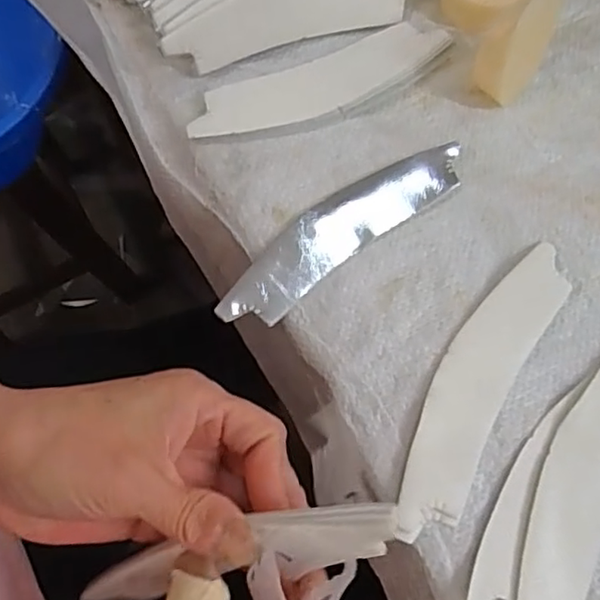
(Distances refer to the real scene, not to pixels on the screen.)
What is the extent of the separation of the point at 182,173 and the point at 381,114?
0.121 metres

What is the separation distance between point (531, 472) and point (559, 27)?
272mm

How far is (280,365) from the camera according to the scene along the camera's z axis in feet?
1.181

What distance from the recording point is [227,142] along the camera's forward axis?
0.334 m

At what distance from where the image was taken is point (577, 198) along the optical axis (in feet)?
1.077

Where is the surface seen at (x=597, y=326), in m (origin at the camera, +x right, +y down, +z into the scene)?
(0.153, 0.014, 0.307)

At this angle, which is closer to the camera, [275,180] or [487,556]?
[487,556]

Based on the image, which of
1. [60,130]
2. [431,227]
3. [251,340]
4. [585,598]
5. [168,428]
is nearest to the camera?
[168,428]

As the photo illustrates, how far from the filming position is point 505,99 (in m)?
0.342

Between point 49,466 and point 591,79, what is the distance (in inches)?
14.18

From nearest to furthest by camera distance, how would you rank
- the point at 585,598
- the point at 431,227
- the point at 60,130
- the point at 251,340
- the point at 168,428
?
the point at 168,428, the point at 585,598, the point at 431,227, the point at 251,340, the point at 60,130

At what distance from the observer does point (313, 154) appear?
33.4 centimetres

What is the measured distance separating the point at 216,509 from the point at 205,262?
0.193 meters

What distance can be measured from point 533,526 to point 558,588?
1.04 inches

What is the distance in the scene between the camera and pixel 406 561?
11.02 inches

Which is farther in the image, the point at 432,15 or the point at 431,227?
the point at 432,15

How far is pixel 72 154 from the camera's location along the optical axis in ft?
3.716

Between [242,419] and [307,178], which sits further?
[307,178]

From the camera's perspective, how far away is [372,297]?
0.307 meters

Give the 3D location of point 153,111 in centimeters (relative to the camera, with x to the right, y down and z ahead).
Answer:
(-8.6, -11.1, 35.0)

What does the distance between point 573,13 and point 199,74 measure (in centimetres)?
23.9

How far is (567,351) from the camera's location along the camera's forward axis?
0.994ft

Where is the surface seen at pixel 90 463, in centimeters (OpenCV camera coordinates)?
(-7.1, 5.5, 20.1)
